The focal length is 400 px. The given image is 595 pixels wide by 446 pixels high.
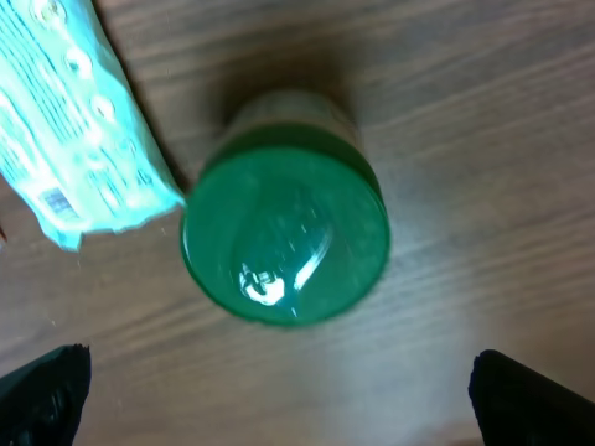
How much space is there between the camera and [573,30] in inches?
6.65

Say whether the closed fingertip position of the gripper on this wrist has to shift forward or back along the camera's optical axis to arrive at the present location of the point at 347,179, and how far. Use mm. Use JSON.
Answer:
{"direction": "forward", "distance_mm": 19}

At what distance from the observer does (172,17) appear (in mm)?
167

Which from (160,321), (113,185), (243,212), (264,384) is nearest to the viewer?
(243,212)

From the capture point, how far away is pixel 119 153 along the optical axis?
0.580ft

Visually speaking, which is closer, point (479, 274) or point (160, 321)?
point (479, 274)

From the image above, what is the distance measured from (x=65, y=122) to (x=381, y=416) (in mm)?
272

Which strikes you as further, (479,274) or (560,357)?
(560,357)

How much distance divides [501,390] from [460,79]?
5.50 inches

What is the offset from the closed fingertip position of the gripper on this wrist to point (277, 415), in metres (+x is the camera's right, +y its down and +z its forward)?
(-0.011, 0.106, 0.198)

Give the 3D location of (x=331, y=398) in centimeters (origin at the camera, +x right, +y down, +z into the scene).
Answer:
(2.4, 12.3, 28.2)

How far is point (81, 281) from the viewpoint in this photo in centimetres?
23.7

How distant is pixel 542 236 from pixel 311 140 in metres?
0.163

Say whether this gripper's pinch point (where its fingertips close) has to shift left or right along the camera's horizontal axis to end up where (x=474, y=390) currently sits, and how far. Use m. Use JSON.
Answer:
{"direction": "right", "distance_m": 0.045}

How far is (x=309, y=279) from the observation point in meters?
0.129

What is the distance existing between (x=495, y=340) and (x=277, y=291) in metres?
0.185

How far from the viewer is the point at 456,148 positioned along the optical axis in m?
0.194

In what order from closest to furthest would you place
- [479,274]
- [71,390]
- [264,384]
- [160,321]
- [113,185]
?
[71,390], [113,185], [479,274], [160,321], [264,384]

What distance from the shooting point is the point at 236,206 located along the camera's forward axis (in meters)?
0.118

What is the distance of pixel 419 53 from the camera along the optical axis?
0.570 ft

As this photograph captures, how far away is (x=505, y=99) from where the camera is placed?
183 mm

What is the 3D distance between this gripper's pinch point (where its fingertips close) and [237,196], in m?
0.050

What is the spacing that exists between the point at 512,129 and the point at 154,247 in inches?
7.58

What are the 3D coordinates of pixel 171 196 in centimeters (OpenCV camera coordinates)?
(-6.1, -1.3, 19.2)

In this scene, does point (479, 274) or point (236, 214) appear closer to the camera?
point (236, 214)

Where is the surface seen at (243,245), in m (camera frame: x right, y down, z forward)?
(-0.017, 0.007, 0.124)
